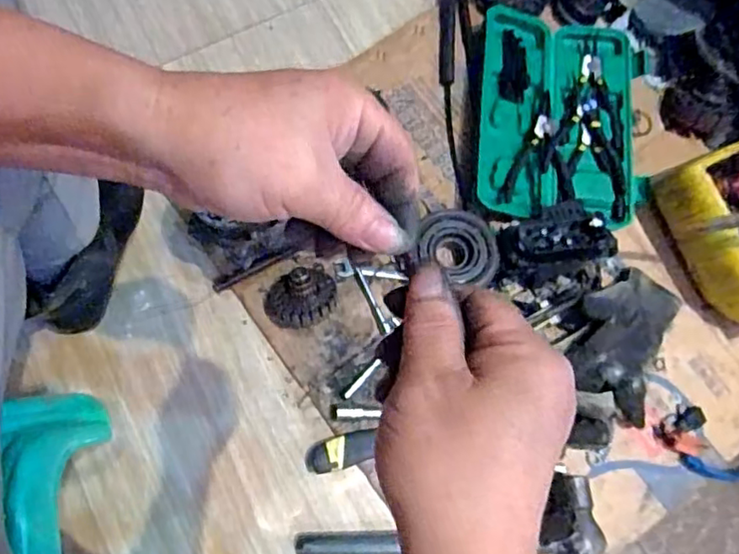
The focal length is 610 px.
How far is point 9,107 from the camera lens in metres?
0.234

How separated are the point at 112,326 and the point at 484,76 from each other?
0.601 meters

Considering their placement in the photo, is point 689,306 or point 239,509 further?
point 689,306

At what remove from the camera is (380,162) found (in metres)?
0.268

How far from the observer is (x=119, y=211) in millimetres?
739

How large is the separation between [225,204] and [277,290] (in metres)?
0.499

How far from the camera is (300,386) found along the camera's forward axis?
2.441 feet

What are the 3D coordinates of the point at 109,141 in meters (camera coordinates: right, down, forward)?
(-0.106, -0.055, 0.238)

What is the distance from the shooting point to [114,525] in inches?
26.61

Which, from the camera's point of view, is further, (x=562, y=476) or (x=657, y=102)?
(x=657, y=102)

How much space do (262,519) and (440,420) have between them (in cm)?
55.9

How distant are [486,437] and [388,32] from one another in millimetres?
803

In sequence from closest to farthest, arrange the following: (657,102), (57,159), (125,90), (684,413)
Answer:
1. (125,90)
2. (57,159)
3. (684,413)
4. (657,102)

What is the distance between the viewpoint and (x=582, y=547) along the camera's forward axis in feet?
2.242

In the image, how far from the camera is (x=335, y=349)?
754 mm

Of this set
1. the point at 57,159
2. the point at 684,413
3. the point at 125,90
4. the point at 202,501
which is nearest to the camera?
the point at 125,90

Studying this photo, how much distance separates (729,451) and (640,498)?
0.413 feet

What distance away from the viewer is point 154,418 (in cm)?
71.0

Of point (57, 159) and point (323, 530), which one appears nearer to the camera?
point (57, 159)

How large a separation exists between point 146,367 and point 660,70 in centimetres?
81.4

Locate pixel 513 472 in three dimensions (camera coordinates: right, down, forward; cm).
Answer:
(4.7, 6.6, 20.7)

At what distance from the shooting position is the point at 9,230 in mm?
389

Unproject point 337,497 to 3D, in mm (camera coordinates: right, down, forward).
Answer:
(-39, 260, 709)
